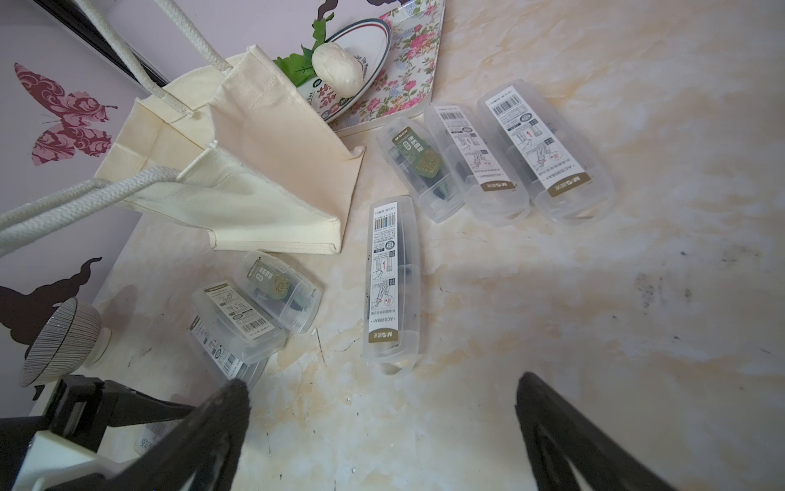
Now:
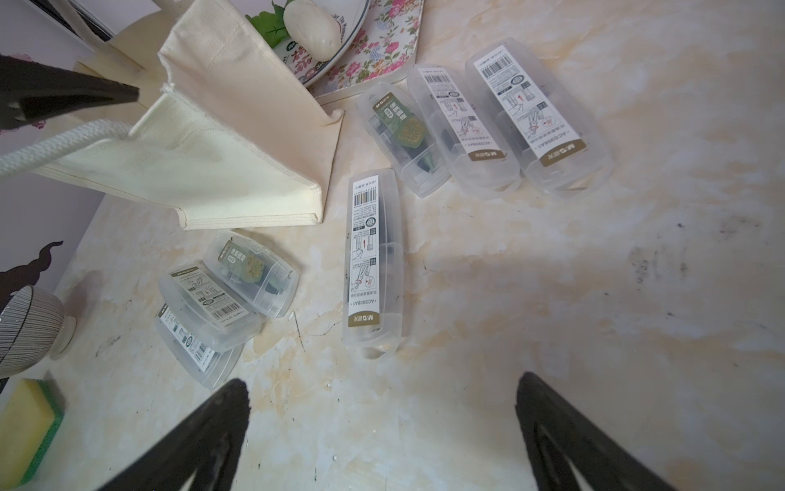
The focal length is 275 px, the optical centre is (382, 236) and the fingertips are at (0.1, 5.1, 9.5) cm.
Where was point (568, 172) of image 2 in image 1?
[575, 202]
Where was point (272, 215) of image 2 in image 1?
[294, 242]
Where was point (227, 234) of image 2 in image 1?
[255, 253]
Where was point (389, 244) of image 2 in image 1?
[407, 266]
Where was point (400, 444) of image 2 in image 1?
[416, 458]
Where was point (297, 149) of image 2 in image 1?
[320, 184]
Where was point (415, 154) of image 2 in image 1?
[431, 183]
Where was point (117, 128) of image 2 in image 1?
[168, 174]
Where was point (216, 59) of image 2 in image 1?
[254, 106]
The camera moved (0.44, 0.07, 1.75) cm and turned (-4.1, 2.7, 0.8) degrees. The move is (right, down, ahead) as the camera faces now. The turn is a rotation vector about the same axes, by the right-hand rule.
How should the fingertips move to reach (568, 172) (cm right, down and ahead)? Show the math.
Same point in image 1: (575, 202)
Lens distortion: small, but non-square pixels can throw off triangulation
Estimated depth ≈ 16.5 cm
Right of the camera ≈ 11.2 cm
Down from the camera ≈ -3.6 cm
From the fingertips = (right, down, depth) - fingertips = (11.2, -3.6, 16.5) - (0.1, 5.1, 9.5) = (11.1, -8.7, 7.0) cm
Between the fingers? no
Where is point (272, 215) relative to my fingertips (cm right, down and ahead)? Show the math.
Same point in image 1: (294, 242)
Lens distortion: small
With the camera's turn undone = (294, 242) rotated by (4.1, -2.7, -0.8) degrees = (279, 224)
Shift in y = 224 - 215 = 9 px, too small to triangulate
Estimated depth ≈ 28.8 cm
Right of the camera = (x - centre x) × depth / focal length = (272 - 382) × 28.8 / 275 = -11.5 cm
Down from the camera = (y - centre y) × depth / focal length = (215 - 236) × 28.8 / 275 = -2.2 cm
From the fingertips = (right, down, depth) - fingertips = (-11.5, -2.2, 28.8) - (0.1, 5.1, 9.5) = (-11.6, -7.3, 19.3) cm
Between the fingers? no
